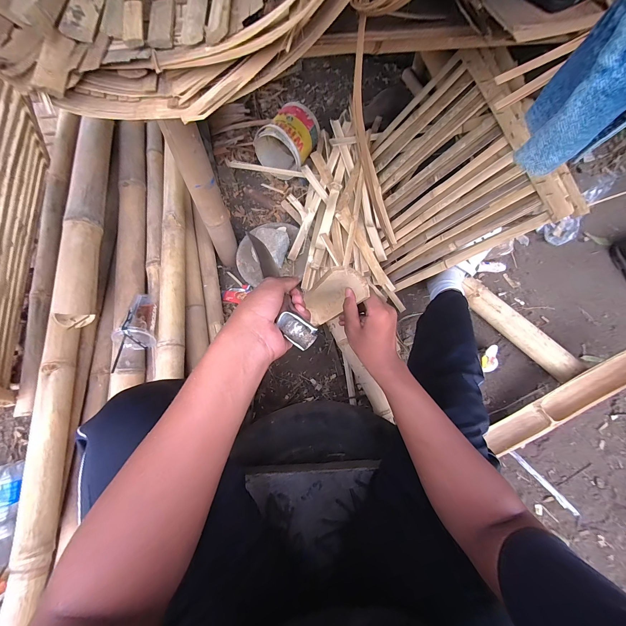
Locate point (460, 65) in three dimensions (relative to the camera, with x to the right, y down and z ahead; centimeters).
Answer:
(36.7, -61.4, 68.6)

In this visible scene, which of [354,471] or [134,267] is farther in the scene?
[134,267]

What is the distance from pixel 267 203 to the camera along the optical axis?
1.03 meters

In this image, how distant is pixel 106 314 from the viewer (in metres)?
0.78

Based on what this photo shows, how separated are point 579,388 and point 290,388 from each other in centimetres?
79.2

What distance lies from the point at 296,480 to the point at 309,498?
37 mm

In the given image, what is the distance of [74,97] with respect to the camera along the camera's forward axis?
0.31 metres

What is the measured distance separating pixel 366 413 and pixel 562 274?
84.3cm

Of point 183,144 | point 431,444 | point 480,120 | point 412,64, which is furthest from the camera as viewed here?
point 412,64

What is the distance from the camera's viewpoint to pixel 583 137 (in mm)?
180

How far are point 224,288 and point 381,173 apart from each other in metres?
0.64

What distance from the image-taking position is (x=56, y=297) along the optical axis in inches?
24.76

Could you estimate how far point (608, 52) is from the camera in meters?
0.15

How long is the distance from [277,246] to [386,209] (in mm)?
362

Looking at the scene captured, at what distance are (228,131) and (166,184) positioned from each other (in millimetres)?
435

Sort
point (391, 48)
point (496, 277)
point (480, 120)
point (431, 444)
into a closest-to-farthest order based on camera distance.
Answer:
1. point (431, 444)
2. point (391, 48)
3. point (480, 120)
4. point (496, 277)

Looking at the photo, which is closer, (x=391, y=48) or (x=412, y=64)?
(x=391, y=48)

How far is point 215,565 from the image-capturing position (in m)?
0.32

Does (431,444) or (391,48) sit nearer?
(431,444)

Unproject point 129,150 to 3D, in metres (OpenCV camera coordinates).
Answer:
(-0.584, -0.518, 0.880)

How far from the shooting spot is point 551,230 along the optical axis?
3.149ft

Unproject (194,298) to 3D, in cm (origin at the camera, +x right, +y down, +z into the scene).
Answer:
(-35.2, -4.4, 82.5)

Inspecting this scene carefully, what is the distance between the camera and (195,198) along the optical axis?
2.302 feet
